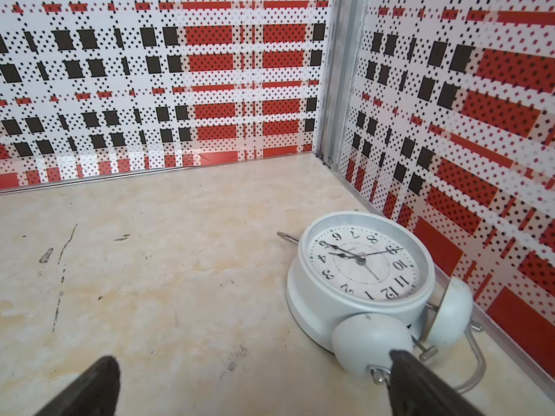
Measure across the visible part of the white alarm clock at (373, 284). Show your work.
Actual size ~ 11.4 cm
Edges: (295, 320), (431, 258)
Apparent size = sqrt((431 - 295)**2 + (320 - 258)**2) = 149 px
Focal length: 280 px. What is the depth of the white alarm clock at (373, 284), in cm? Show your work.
Depth = focal length * actual size / apparent size = 280 * 11.4 / 149 = 21.4 cm
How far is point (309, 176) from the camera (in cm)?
42.6
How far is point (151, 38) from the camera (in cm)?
39.6
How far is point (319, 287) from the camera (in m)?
0.205
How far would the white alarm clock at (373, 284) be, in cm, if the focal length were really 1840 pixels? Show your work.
Depth = focal length * actual size / apparent size = 1840 * 11.4 / 149 = 140.8 cm
